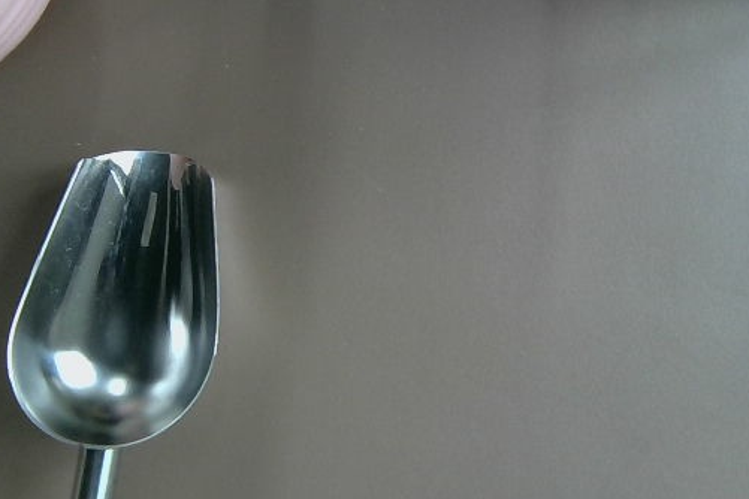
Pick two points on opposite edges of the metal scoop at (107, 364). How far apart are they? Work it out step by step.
Actual span ≈ 9.6 cm
Edges: (10, 327), (194, 398)
Apparent span = √((194 − 10)² + (398 − 327)²) = 197 px
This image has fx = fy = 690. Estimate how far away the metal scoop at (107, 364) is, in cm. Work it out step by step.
Distance from the camera = focal length × actual span / apparent span = 690 × 9.6 / 197 = 33.6 cm
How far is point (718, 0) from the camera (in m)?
0.378
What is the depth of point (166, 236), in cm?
35.6
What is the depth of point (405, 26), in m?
0.377
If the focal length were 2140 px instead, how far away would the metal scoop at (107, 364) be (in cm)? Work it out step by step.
Distance from the camera = focal length × actual span / apparent span = 2140 × 9.6 / 197 = 104.3 cm
